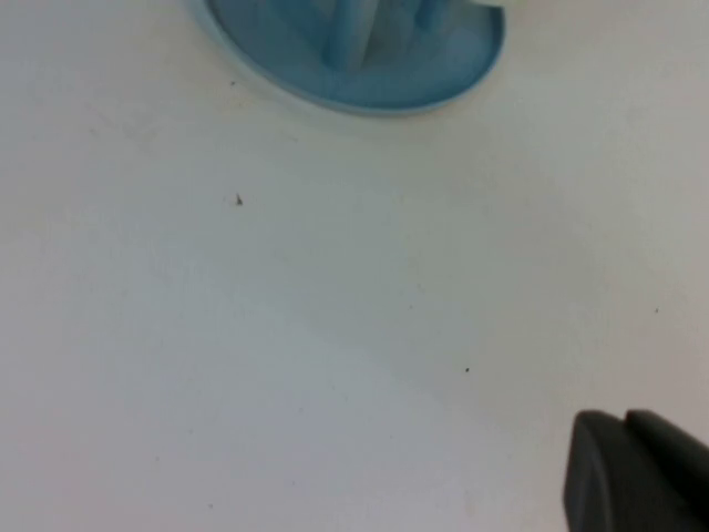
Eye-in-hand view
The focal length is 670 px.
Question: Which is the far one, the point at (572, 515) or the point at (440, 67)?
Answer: The point at (440, 67).

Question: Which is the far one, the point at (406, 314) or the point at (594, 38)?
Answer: The point at (594, 38).

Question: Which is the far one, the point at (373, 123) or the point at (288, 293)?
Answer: The point at (373, 123).

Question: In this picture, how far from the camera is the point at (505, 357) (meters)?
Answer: 0.335 m.

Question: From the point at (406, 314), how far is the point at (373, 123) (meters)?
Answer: 0.113 m.

